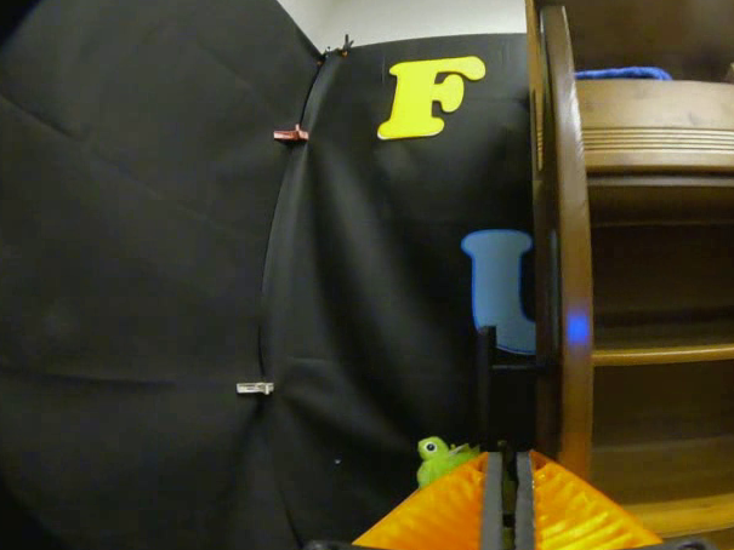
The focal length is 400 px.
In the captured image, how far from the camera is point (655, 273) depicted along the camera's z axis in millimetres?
611

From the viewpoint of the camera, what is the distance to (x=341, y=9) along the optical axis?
51.25 inches

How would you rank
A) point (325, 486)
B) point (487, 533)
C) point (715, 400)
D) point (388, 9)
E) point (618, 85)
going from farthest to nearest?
point (388, 9) > point (325, 486) > point (715, 400) > point (618, 85) > point (487, 533)

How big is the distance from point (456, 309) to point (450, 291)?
0.049m

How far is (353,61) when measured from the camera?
109.6cm

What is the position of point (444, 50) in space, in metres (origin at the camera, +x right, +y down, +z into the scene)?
(0.173, -0.772, 0.983)

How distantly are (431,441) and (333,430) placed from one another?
408 mm

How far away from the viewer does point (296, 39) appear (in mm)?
1032

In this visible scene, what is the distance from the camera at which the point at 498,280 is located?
825 mm

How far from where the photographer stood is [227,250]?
2.879ft

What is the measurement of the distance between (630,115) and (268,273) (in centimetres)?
87.1

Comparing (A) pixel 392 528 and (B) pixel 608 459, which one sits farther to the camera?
(B) pixel 608 459

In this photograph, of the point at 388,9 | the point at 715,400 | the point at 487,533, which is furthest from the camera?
the point at 388,9

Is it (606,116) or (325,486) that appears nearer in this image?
(606,116)

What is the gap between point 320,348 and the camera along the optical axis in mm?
929

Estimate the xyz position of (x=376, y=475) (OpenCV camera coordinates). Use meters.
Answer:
(-0.016, 0.559, 0.856)

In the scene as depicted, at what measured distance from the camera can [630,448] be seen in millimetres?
627

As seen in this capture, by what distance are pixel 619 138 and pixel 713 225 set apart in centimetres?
44.3

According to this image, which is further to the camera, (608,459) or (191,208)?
(191,208)

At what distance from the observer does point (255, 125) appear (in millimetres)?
940

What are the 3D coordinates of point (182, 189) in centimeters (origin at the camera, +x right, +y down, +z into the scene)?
(-41.7, -19.8, 76.5)

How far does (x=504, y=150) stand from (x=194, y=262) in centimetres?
77.4

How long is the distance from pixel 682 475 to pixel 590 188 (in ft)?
2.036
